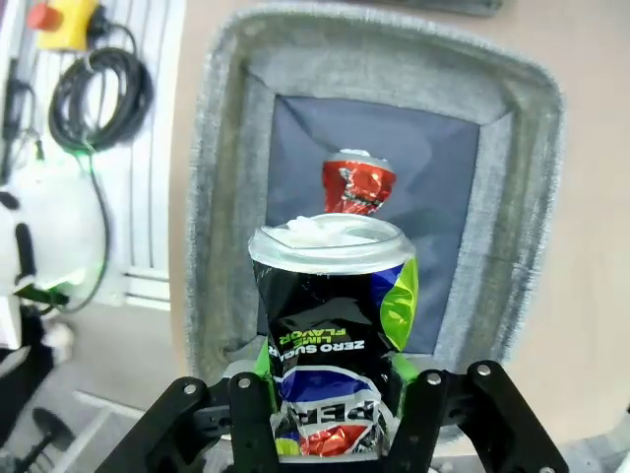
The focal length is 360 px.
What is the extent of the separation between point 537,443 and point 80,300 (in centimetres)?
56.5

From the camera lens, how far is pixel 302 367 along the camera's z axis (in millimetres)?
115

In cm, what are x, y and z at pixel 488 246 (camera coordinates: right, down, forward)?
(14.0, 0.3, 26.6)

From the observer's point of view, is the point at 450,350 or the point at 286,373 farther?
the point at 450,350

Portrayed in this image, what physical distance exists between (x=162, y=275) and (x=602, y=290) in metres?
0.535

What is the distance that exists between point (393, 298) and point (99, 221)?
0.429 meters

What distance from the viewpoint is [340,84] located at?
246 millimetres

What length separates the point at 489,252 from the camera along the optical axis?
0.266 meters

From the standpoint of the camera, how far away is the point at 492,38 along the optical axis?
0.239 metres

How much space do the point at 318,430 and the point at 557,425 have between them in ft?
1.305

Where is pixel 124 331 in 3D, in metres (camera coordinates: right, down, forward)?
(-0.330, 0.152, 0.544)

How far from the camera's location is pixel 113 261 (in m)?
0.443

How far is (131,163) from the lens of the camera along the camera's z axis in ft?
1.349

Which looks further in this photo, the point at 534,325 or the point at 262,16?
the point at 534,325

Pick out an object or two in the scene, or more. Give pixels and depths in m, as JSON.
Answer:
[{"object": "black can", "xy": [336, 325], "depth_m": 0.115}, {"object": "red can", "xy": [356, 183], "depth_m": 0.215}]

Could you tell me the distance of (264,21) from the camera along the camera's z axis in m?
0.183

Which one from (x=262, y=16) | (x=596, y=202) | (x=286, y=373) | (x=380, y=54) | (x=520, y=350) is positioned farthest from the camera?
(x=520, y=350)

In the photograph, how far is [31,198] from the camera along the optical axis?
30.5 centimetres
